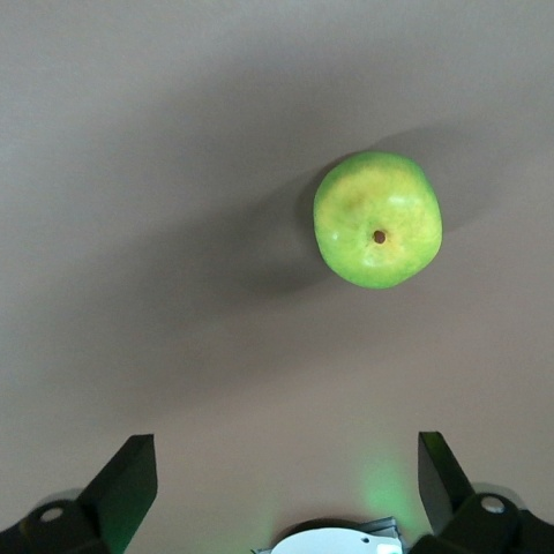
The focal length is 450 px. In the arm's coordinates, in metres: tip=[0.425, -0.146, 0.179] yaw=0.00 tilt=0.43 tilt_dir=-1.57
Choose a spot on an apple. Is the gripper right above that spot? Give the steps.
Apple: at (376, 208)
Going straight down, the gripper lands at: (298, 228)
Error right in the image: about 0.046 m
Error up in the image: about 0.039 m
Image right, in the arm's axes = (cos(yaw), sin(yaw)) = (cos(0.00), sin(0.00)) = (1.000, 0.000)
Image up, in the arm's axes = (-sin(yaw), cos(yaw)) = (0.000, 1.000)
Move = error right * image right + error up * image up = 0.046 * (1.000, 0.000) + 0.039 * (0.000, 1.000) = (0.046, 0.039) m
New position = tip + move = (0.425, -0.146) + (0.046, 0.039) = (0.471, -0.107) m
Length of the move = sqrt(0.046^2 + 0.039^2) = 0.060 m
Lined up (within 0.02 m)? 0.060 >= 0.02, so no
